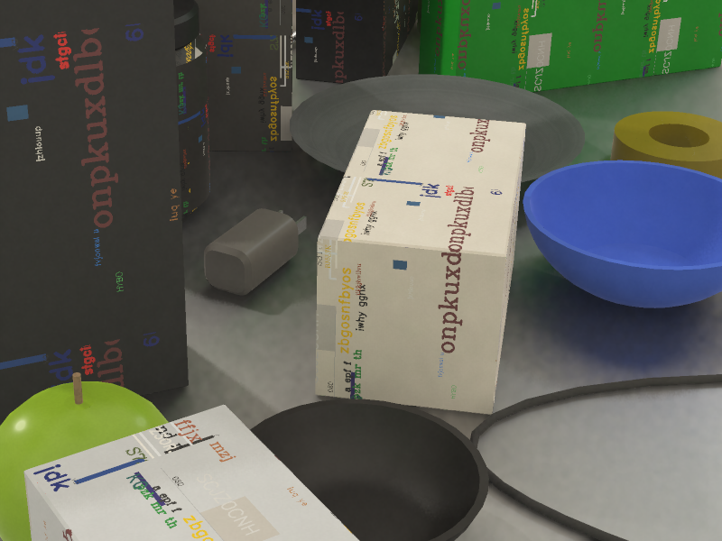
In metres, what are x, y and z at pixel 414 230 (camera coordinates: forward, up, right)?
(0.510, 0.015, 0.020)

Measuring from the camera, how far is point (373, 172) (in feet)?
1.82

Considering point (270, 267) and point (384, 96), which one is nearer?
point (270, 267)

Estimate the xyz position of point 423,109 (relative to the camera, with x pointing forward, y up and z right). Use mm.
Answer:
(777, 91, 35)

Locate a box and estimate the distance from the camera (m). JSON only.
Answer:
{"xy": [420, 262], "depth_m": 0.502}

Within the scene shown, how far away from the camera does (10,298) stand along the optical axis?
49.1 centimetres

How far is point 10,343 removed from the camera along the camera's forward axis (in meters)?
0.50

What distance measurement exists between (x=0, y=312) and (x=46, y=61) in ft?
0.31

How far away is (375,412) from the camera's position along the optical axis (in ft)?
1.60

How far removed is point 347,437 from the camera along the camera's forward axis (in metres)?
0.49

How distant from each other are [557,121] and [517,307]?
17.5 cm

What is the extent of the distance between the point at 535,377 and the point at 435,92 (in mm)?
274

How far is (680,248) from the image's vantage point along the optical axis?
64.3cm

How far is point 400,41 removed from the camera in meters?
0.88

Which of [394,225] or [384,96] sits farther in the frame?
[384,96]

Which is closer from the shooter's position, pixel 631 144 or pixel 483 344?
pixel 483 344

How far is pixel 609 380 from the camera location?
21.77 inches

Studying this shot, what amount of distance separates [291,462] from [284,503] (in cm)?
12.1
